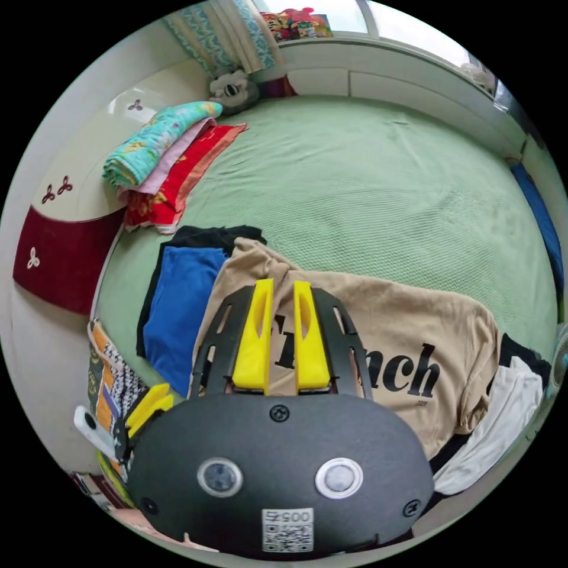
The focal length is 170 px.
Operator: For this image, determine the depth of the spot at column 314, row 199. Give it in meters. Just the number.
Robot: 0.350
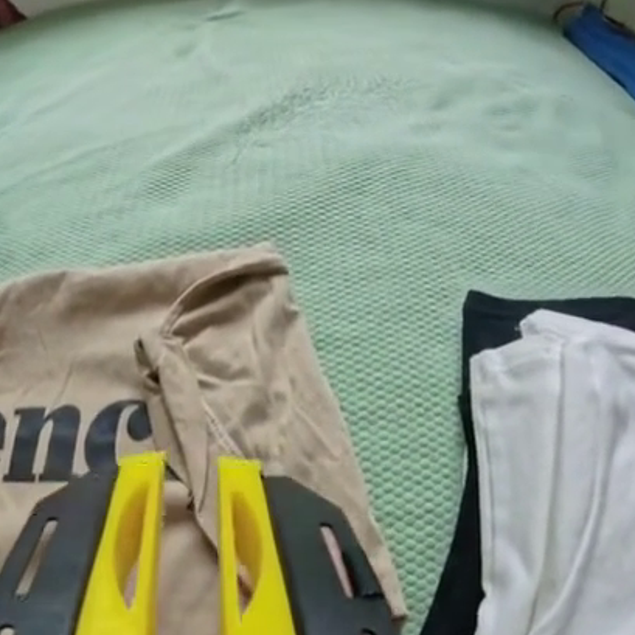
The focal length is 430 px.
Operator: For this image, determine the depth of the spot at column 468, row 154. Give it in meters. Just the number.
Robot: 0.518
